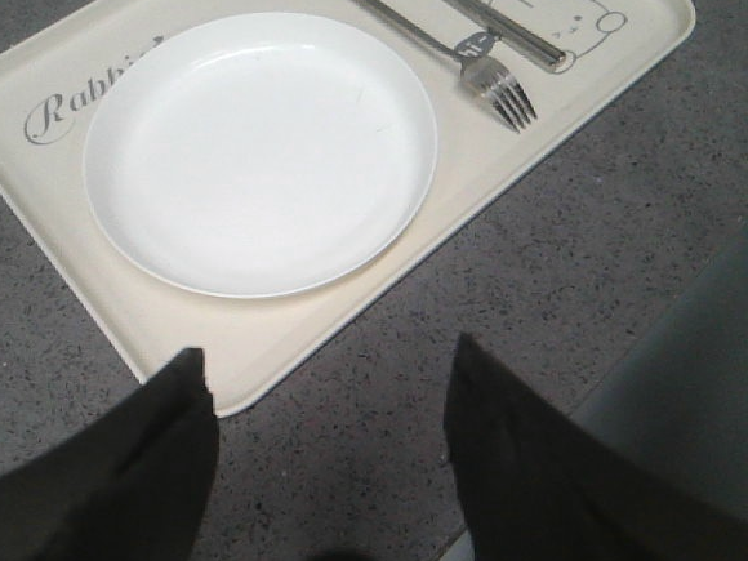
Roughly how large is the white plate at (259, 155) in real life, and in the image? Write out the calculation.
Real size: about 18.3 cm
Edges: (84, 154), (436, 154)
Size in pixels = 436 - 84 = 352 px
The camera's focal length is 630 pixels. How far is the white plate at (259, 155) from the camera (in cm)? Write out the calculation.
Distance = focal length * real size / size in pixels = 630 * 18.3 / 352 = 32.8 cm
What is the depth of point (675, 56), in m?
0.370
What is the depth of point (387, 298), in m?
0.306
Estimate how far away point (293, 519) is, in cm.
26.1
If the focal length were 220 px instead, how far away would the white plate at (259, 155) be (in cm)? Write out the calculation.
Distance = focal length * real size / size in pixels = 220 * 18.3 / 352 = 11.4 cm
